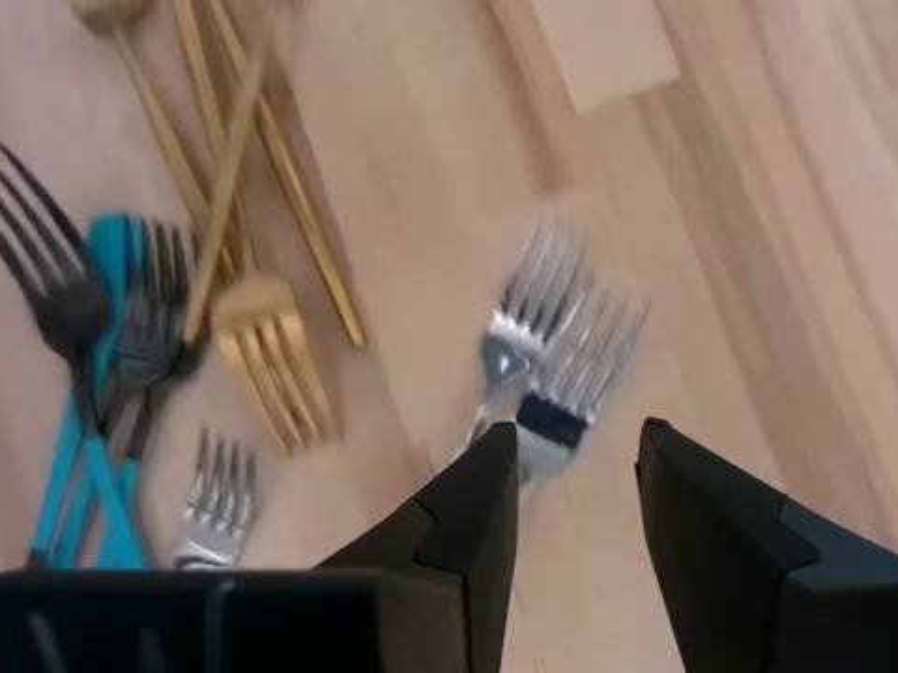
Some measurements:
Query: Suppose I rotate this shot 90° clockwise to make it portrait. Will the polished silver fork at x=537, y=307 sit lower or higher in the frame than the dark metal fork at x=51, y=264?
Result: Lower
Query: When the polished silver fork at x=537, y=307 is pulled away from the dark metal fork at x=51, y=264, which side of the polished silver fork at x=537, y=307 goes first, right or left?
Result: Right
